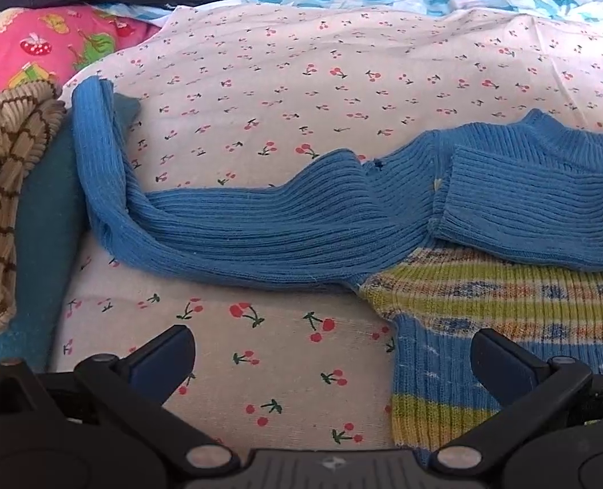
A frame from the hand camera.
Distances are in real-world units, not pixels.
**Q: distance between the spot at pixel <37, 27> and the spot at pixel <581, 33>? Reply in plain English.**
The spot at pixel <37, 27> and the spot at pixel <581, 33> sit about 764mm from each other.

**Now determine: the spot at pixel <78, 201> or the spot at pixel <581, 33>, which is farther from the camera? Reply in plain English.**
Looking at the spot at pixel <78, 201> and the spot at pixel <581, 33>, the one further back is the spot at pixel <581, 33>.

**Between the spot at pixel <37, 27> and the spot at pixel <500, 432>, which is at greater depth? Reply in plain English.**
Between the spot at pixel <37, 27> and the spot at pixel <500, 432>, the object deeper in the scene is the spot at pixel <37, 27>.

